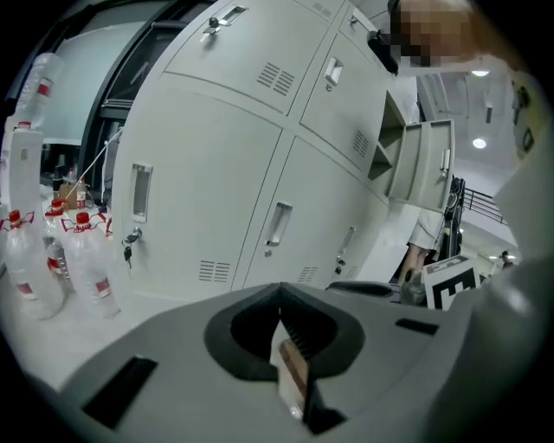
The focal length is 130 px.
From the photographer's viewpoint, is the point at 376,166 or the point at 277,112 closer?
the point at 277,112

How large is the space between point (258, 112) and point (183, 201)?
0.214 metres

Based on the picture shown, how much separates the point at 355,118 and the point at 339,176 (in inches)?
7.42

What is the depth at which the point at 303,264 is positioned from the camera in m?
0.378

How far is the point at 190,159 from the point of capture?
0.188 meters

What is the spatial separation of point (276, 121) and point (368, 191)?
37.5 cm

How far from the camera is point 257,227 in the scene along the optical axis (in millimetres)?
279

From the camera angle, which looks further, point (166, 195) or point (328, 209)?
point (328, 209)

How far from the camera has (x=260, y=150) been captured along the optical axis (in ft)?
0.755

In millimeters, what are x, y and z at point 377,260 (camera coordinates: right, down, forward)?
(485, 193, 532)

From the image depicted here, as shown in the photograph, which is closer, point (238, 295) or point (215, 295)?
point (238, 295)

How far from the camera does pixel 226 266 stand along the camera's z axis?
278mm

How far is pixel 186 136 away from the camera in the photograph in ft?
0.561

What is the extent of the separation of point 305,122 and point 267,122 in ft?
0.289

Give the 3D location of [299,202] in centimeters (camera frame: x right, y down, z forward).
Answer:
(4.9, -4.3, 30.3)

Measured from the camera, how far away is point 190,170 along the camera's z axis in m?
0.193

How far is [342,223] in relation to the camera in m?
0.391

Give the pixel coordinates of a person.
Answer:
[423, 243]
